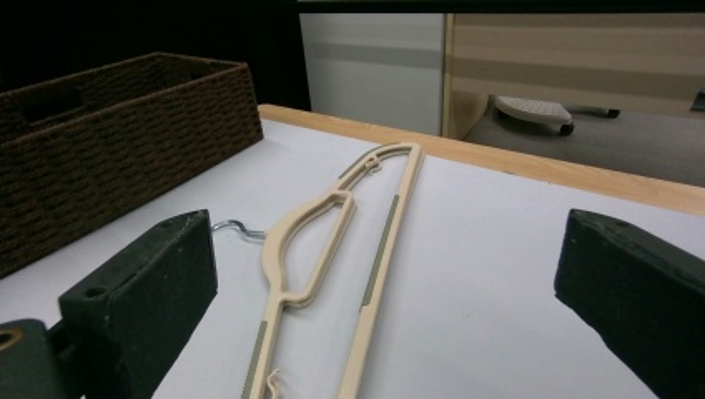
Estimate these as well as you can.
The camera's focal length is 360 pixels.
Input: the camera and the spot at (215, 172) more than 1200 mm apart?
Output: nope
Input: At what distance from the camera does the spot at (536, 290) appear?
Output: Estimated at 29.1 cm.
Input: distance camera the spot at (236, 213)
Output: Estimated at 42.3 cm.
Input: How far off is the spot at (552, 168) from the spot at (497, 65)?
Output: Around 103.8 cm.
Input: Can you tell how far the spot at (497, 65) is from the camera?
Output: Around 134.8 cm.
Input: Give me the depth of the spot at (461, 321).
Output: The camera is 27.5 cm from the spot at (461, 321).
